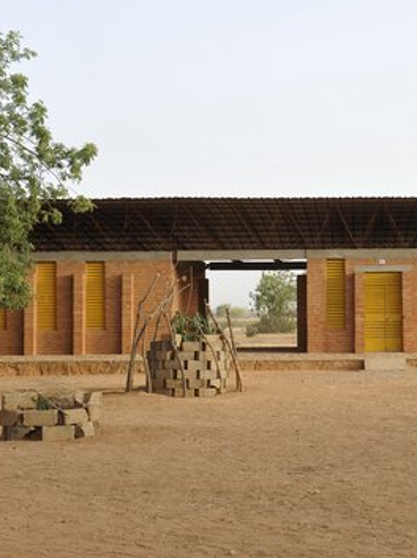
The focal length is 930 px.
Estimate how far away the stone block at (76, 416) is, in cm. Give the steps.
Opposite edges: (61, 417), (88, 415)
Real size ~ 38.8 cm
Size in pixels = sqrt((88 - 61)**2 + (417 - 415)**2) = 27 px
Distance from the camera = focal length * real size / size in pixels = 930 * 38.8 / 27 = 1336.4 cm
